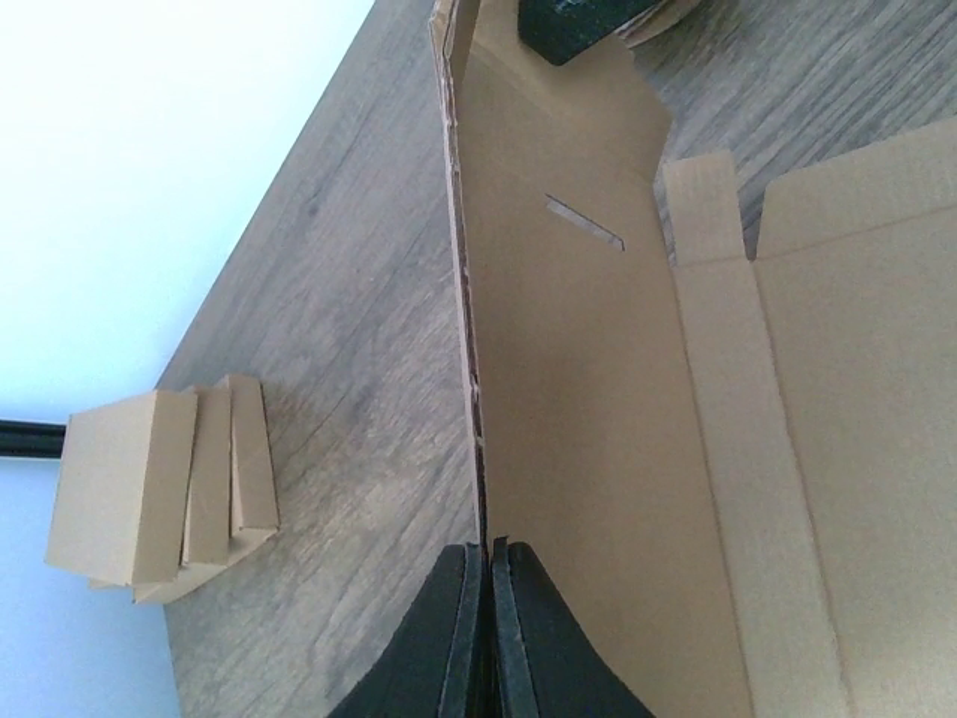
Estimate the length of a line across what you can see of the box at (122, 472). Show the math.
Real size ≈ 12.9 cm
Endpoints: (110, 583), (131, 398)
Apparent size = sqrt((131 - 110)^2 + (583 - 398)^2) = 186 px
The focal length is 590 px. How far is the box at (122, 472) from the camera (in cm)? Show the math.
Distance = focal length * real size / apparent size = 590 * 12.9 / 186 = 40.9 cm
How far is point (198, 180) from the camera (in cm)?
56.1
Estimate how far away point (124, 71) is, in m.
0.471
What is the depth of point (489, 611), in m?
0.079
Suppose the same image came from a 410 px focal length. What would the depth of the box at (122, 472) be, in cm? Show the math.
Distance = focal length * real size / apparent size = 410 * 12.9 / 186 = 28.4 cm
